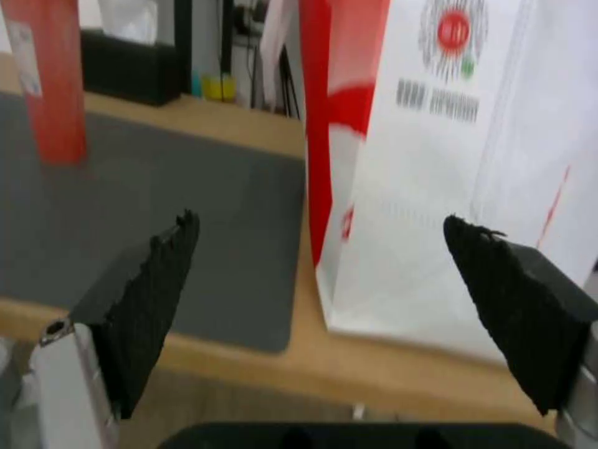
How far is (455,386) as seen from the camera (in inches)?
9.74

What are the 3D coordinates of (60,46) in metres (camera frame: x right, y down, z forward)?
(-0.295, -0.163, 0.371)

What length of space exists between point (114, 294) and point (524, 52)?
23.6 cm

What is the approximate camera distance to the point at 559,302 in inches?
2.94

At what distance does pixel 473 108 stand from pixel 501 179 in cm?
4.4

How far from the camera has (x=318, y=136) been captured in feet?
0.891

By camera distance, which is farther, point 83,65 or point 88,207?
point 83,65

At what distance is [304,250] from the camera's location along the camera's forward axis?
36.4 cm

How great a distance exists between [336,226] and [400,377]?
10.7 centimetres

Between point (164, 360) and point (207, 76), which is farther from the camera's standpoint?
point (207, 76)

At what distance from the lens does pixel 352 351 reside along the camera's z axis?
26.1 cm

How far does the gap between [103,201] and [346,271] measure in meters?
0.308

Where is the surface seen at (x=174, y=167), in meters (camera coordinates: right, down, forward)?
(-0.194, -0.065, 0.471)

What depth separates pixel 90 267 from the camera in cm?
28.3

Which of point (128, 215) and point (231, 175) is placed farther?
point (231, 175)

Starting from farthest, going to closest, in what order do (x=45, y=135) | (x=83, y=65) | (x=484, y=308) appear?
(x=83, y=65)
(x=45, y=135)
(x=484, y=308)

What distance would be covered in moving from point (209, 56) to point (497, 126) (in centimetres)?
127.7

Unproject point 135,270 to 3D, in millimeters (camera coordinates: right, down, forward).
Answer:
(-48, 10, 87)

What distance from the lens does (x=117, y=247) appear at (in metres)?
0.310

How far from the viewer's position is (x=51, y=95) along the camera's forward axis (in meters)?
0.381

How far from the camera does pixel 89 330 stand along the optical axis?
72 millimetres

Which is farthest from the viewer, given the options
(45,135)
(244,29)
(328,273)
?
(244,29)

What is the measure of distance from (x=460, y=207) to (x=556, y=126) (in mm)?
68
